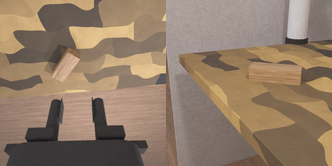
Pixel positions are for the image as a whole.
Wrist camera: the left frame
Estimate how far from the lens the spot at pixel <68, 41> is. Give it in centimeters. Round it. around 41 centimeters
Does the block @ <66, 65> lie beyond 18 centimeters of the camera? yes
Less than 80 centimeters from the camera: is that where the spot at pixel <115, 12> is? yes
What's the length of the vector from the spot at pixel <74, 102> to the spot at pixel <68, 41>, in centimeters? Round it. around 122 centimeters
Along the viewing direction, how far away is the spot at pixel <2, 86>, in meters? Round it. around 0.54 meters
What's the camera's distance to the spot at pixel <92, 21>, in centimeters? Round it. around 37 centimeters
